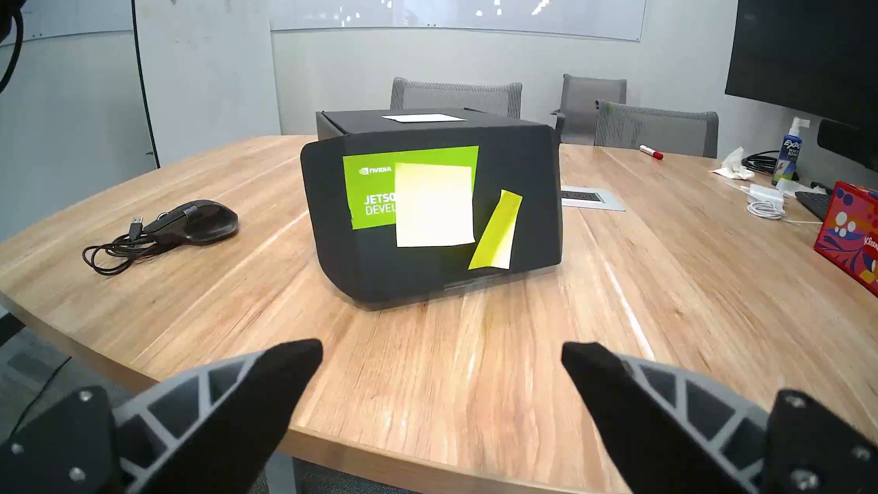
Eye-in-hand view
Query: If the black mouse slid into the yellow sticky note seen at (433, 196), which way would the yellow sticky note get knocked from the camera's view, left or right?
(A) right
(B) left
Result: (A) right
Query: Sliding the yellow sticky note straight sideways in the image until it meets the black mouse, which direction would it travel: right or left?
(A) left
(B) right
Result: (A) left
